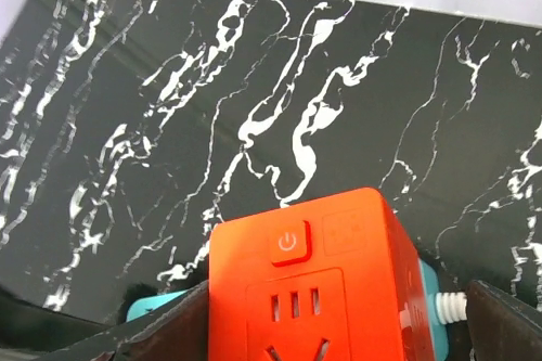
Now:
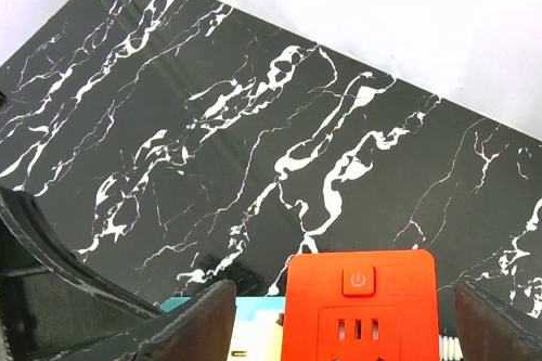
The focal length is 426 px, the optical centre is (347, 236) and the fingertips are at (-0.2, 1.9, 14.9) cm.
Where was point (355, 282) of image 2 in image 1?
[284, 245]
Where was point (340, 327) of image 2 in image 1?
[275, 306]
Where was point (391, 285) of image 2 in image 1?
[331, 241]
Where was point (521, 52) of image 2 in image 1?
out of view
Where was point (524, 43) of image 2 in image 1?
out of view
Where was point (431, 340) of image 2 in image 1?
[387, 306]
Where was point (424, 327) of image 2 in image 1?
[376, 290]
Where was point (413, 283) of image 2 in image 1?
[358, 233]
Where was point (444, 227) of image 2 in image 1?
[436, 158]
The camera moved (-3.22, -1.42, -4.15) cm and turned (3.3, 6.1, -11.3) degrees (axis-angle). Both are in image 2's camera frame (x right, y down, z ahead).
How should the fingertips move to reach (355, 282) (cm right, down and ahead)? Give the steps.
Match in image 1: (284, 245)
Lens distortion: small
With the camera's turn undone = (284, 245) rotated by (-3.3, -6.1, 11.3) degrees = (234, 253)
Parallax in x = 234 - 355 = -121 px
Pixels from centre = 234 - 347 = -113 px
Depth = (focal length * move right - pixels from centre * move ahead) / parallax = (426 * (-3.22) - (-113) * (-4.15)) / (-121) = (-1371.72 - 468.95) / (-121) = -1840.67 / (-121) = 15.2 cm
Right of the camera = (x - centre x) * depth / focal length = (355 - 347) * 15.2 / 426 = 0.3 cm
Down from the camera = (y - centre y) * depth / focal length = (282 - 236) * 15.2 / 426 = 1.6 cm
Offset = (right, down, depth) - fingertips = (0.3, 1.6, 15.2) - (-0.2, 1.9, 14.9) = (0.5, -0.3, 0.3) cm
Between the fingers? yes
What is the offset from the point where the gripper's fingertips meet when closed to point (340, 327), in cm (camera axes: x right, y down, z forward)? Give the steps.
Match in image 1: (275, 306)
Lens distortion: small
With the camera's turn undone = (275, 306) rotated by (-3.3, -6.1, 11.3) degrees = (211, 313)
Parallax in x = 211 - 340 = -129 px
Pixels from centre = 211 - 347 = -136 px
Depth = (focal length * move right - pixels from centre * move ahead) / parallax = (426 * (-3.22) - (-136) * (-4.15)) / (-129) = (-1371.72 - 564.4) / (-129) = -1936.12 / (-129) = 15.0 cm
Right of the camera = (x - centre x) * depth / focal length = (340 - 347) * 15.0 / 426 = -0.2 cm
Down from the camera = (y - centre y) * depth / focal length = (327 - 236) * 15.0 / 426 = 3.2 cm
Offset = (right, down, depth) - fingertips = (-0.2, 3.2, 15.0) - (-0.2, 1.9, 14.9) = (0.0, 1.3, 0.1) cm
Between the fingers? yes
